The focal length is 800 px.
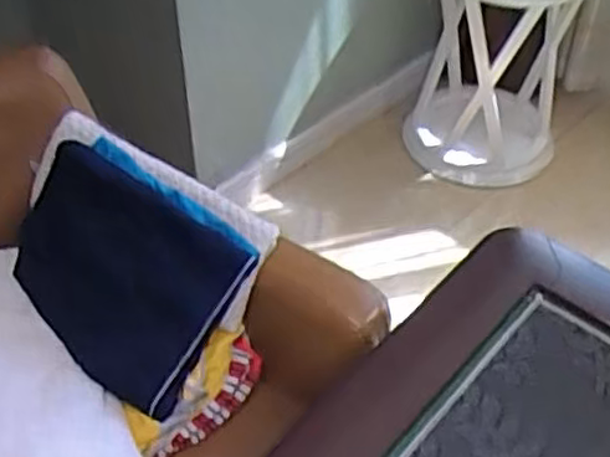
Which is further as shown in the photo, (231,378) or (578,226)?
(578,226)

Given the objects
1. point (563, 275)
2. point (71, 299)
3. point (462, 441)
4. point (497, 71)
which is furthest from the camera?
point (497, 71)

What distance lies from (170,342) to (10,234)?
269mm

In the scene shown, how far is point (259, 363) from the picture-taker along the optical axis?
1.039 metres

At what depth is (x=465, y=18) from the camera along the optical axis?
6.802ft

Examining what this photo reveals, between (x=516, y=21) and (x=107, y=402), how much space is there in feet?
4.231

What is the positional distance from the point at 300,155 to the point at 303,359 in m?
1.000

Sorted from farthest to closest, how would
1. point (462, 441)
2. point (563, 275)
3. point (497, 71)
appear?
point (497, 71) → point (563, 275) → point (462, 441)

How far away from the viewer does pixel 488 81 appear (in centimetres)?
192.7

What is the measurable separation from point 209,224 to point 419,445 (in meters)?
0.388

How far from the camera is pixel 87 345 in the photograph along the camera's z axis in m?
0.952

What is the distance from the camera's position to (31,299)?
100.5 centimetres

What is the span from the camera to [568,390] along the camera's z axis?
756 millimetres

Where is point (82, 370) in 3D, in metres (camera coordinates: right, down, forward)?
(-0.269, 0.172, 0.969)

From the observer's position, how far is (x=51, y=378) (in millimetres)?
944

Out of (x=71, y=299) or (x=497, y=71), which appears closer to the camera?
(x=71, y=299)

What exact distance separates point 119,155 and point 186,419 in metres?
0.330

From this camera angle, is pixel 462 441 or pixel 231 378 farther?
pixel 231 378

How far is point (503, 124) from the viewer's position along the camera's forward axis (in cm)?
207.7

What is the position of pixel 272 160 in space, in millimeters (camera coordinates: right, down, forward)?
(-78, -164, 1937)

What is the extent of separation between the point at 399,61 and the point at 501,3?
0.421 m

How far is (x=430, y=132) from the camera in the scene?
2.134 m

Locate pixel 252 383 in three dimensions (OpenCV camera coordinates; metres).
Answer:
(-0.068, 0.202, 1.044)
